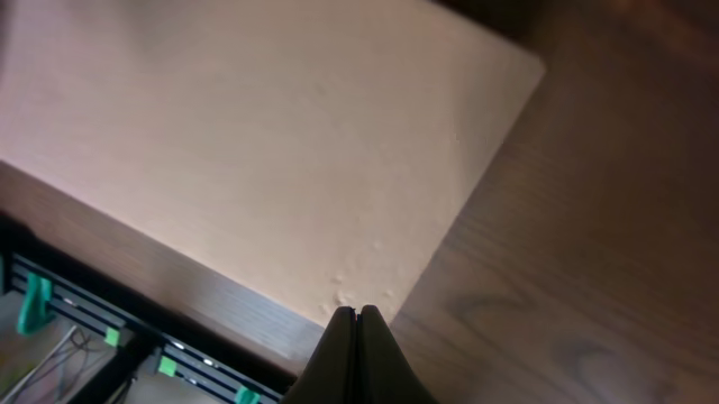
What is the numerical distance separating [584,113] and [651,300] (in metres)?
0.15

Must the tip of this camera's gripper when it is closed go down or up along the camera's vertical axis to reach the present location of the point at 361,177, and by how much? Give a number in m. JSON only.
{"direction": "up", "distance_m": 0.043}

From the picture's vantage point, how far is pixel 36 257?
0.36 meters

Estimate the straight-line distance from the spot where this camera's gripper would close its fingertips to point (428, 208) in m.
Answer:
0.06

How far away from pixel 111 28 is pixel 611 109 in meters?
0.26

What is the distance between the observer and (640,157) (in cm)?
22.4

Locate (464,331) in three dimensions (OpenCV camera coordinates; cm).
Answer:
(9.0, 11.0, 30.3)

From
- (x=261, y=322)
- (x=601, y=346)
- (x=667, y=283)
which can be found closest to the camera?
(x=667, y=283)

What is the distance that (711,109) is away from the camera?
0.677 ft

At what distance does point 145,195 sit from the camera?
153mm

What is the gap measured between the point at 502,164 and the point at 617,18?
99 millimetres

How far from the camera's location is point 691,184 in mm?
224

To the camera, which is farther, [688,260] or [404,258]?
[688,260]

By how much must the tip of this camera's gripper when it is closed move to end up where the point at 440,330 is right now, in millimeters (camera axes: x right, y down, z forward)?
(72, 75, 213)

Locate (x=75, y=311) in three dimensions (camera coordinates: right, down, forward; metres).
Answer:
(-0.286, 0.114, 0.368)

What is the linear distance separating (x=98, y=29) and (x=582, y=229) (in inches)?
11.46

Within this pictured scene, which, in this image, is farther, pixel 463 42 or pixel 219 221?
pixel 219 221

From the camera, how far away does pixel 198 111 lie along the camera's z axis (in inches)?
5.61

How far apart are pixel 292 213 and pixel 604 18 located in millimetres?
202

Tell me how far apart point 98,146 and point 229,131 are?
0.06 m

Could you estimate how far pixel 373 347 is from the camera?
0.226 feet

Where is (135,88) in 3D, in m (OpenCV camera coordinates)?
(-0.087, -0.044, 0.143)

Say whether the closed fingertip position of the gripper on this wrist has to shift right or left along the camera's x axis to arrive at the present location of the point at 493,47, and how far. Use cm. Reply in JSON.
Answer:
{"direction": "right", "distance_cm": 4.9}

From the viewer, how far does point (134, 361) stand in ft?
1.14

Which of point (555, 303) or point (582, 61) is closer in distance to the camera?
point (582, 61)

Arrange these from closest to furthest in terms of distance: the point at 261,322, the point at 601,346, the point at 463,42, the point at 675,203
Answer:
the point at 463,42 → the point at 675,203 → the point at 601,346 → the point at 261,322

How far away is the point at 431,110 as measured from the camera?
13.4 cm
